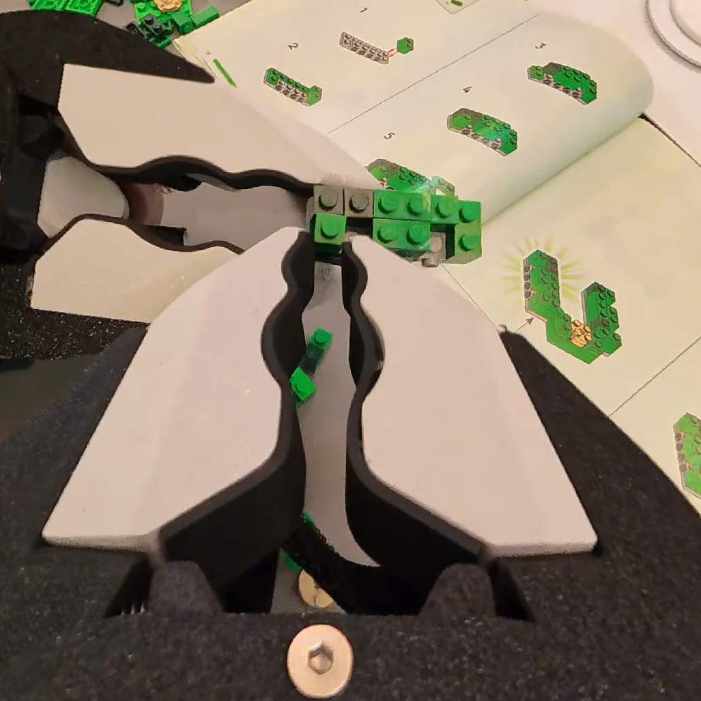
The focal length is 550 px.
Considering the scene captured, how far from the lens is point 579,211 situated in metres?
0.273

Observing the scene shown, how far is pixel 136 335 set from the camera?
0.092 meters

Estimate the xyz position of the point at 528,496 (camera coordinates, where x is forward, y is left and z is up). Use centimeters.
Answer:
(7.2, -2.2, -1.7)

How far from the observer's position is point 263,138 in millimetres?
142

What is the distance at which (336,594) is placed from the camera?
0.225 meters

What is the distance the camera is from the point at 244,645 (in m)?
0.054

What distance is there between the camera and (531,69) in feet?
0.875

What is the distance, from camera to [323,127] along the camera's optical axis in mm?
275

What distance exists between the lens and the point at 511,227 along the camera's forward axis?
269mm

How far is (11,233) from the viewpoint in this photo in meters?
0.141
